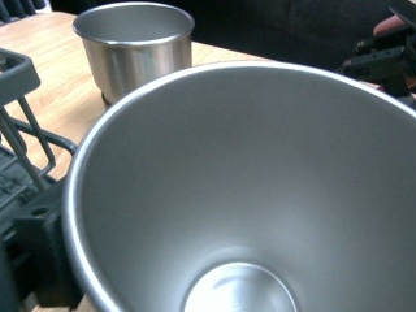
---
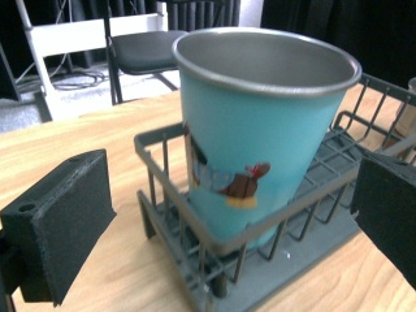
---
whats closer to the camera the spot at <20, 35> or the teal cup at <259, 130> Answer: teal cup at <259, 130>
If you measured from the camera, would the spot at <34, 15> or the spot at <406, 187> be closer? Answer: spot at <406, 187>
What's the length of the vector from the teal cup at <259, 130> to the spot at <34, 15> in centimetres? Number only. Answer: 197.2
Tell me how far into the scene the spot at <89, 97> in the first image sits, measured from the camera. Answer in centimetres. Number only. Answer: 28.0
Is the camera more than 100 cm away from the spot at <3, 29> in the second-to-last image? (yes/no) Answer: no
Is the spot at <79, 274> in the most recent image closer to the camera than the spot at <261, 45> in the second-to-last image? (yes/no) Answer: yes
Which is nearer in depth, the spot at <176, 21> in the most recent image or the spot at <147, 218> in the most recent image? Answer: spot at <147, 218> in the most recent image
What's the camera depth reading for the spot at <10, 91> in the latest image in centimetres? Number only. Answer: 136.3
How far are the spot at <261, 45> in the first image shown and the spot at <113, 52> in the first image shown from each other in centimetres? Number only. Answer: 107.9
